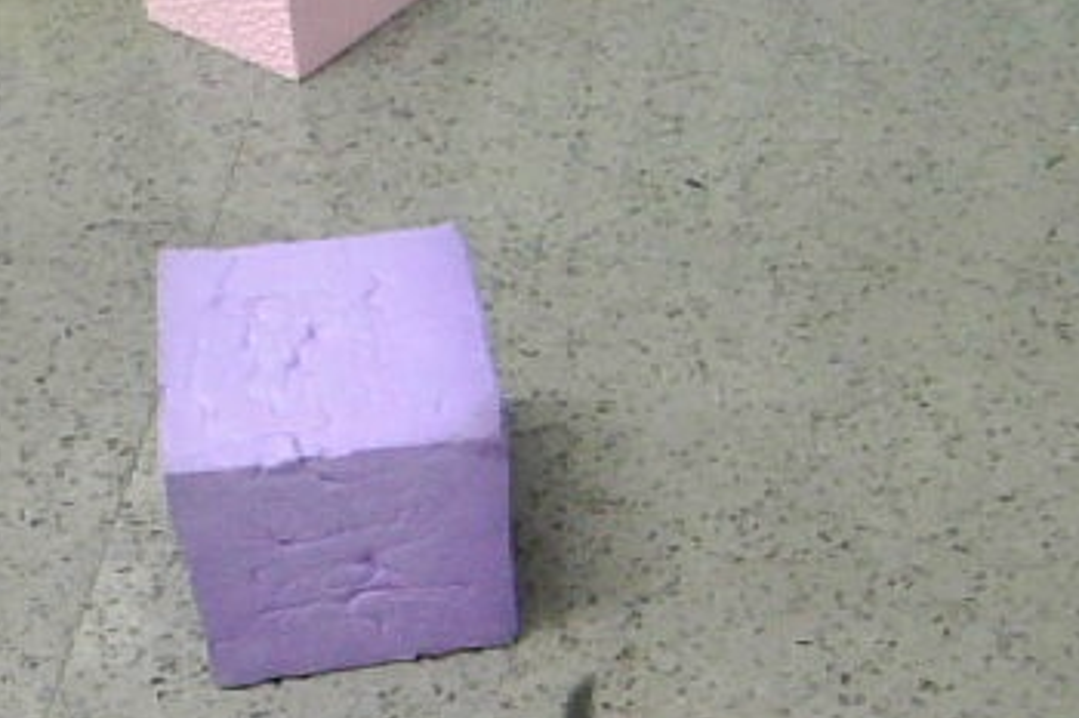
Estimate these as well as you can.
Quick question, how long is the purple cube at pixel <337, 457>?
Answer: 8.1 centimetres
